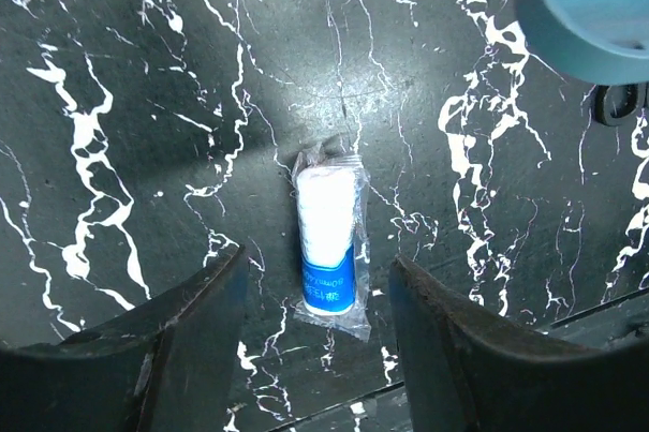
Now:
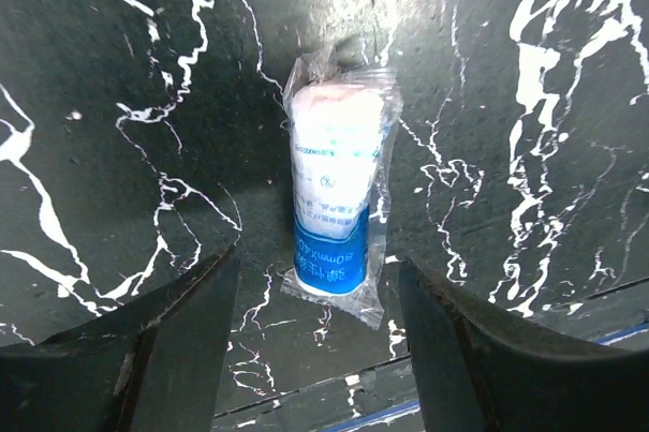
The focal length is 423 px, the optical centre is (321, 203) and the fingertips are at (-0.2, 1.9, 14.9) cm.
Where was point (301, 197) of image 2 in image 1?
[305, 240]
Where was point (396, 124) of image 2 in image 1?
[366, 190]
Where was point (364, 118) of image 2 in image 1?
[343, 186]
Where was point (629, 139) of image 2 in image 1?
[544, 192]
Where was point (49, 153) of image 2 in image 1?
[140, 219]
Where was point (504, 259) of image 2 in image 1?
[468, 291]
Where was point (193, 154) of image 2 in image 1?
[232, 217]
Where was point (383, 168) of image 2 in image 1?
[361, 220]
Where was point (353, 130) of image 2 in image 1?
[336, 194]
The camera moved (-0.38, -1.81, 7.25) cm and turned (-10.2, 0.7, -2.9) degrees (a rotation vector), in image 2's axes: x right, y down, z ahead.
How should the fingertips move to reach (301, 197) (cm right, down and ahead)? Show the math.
Same point in image 1: (305, 240)
Lens distortion: small
Without the rotation = (305, 240) rotated by (10.2, -0.7, 2.9) degrees = (300, 164)
Shift in y = 164 - 197 = -33 px
Pixels from centre = 164 - 203 = -39 px
Depth = (focal length * move down - pixels from centre * move ahead) / shift = (423 * (-1.81) - (-39) * 7.25) / (-33) = (-765.63 - (-282.75)) / (-33) = -482.88 / (-33) = 14.6 cm
Right of the camera = (x - centre x) * depth / focal length = (301 - 321) * 14.6 / 423 = -0.7 cm
Down from the camera = (y - centre y) * depth / focal length = (197 - 203) * 14.6 / 423 = -0.2 cm
Offset = (right, down, depth) - fingertips = (-0.7, -0.2, 14.6) - (-0.2, 1.9, 14.9) = (-0.5, -2.1, -0.3) cm
Between the fingers? maybe
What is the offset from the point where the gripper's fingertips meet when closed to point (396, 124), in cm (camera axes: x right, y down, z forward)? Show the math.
Same point in image 1: (366, 190)
Lens distortion: small
Without the rotation = (366, 190) rotated by (10.2, -0.7, 2.9) degrees = (364, 116)
Shift in x = 364 - 396 = -32 px
Pixels from centre = 364 - 321 = 43 px
Depth = (focal length * move right - pixels from centre * move ahead) / shift = (423 * (-0.38) - 43 * 7.25) / (-32) = (-160.74 - 311.75) / (-32) = -472.49 / (-32) = 14.8 cm
Right of the camera = (x - centre x) * depth / focal length = (396 - 321) * 14.8 / 423 = 2.6 cm
Down from the camera = (y - centre y) * depth / focal length = (124 - 203) * 14.8 / 423 = -2.8 cm
Offset = (right, down, depth) - fingertips = (2.6, -2.8, 14.8) - (-0.2, 1.9, 14.9) = (2.8, -4.7, -0.1) cm
Between the fingers? no
